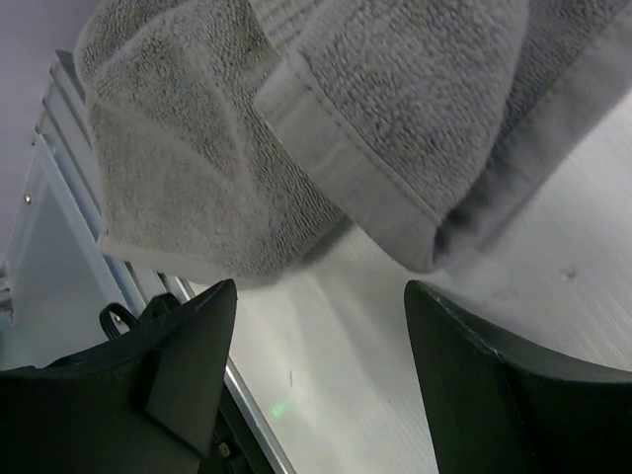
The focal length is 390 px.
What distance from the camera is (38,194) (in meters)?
0.35

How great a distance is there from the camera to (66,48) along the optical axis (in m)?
0.28

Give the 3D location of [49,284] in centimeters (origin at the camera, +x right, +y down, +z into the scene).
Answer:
(-26.2, 4.0, 36.7)

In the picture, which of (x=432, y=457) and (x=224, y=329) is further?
(x=432, y=457)

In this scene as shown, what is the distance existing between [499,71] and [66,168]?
328mm

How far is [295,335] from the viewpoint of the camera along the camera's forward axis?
19.0cm

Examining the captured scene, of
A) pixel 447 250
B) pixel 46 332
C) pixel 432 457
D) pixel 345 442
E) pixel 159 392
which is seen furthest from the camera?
pixel 46 332

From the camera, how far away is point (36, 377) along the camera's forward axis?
4.6 cm

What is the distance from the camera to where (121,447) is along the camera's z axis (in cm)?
6.7

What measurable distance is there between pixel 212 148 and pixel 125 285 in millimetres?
160

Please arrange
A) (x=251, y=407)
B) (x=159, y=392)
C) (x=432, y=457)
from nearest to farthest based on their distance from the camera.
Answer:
(x=159, y=392) → (x=432, y=457) → (x=251, y=407)

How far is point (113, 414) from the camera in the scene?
0.204 ft

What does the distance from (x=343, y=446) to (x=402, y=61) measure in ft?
0.55

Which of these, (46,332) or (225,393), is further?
(46,332)

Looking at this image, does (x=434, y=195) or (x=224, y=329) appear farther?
(x=224, y=329)

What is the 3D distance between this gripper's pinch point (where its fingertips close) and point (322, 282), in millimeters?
26

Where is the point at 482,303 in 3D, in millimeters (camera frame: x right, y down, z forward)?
(55, 21, 135)

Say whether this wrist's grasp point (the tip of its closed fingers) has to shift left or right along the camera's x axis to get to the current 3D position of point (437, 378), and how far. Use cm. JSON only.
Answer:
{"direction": "right", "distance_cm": 3.3}

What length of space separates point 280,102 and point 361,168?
0.02 metres

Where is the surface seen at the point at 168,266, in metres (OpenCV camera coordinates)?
(-0.093, 0.014, 0.233)

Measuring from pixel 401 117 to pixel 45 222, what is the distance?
1.235ft

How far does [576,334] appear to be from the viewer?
11.9 centimetres

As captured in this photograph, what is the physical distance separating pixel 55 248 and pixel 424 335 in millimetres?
351

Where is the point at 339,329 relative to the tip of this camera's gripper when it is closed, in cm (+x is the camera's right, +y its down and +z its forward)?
(0.8, 2.1, 2.4)

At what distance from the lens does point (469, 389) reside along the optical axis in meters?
0.08

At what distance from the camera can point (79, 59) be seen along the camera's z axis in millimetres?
187

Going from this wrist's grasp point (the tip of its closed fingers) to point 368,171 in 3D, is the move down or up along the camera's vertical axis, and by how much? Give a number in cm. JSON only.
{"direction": "up", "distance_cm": 3.5}
